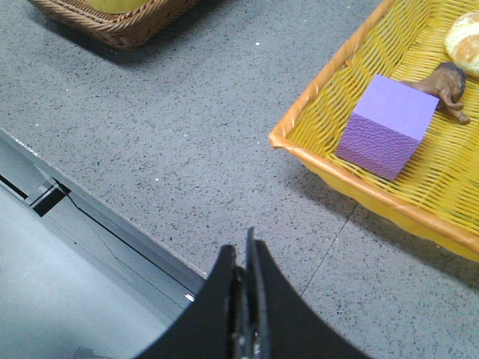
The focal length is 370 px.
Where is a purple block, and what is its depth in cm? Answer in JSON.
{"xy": [390, 120], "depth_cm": 31.0}
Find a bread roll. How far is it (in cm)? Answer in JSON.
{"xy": [461, 43], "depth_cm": 41.9}
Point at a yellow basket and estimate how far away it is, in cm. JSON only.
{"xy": [431, 201], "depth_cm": 33.6}
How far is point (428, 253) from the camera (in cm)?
32.2
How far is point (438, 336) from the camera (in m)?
0.284
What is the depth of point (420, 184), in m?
0.347
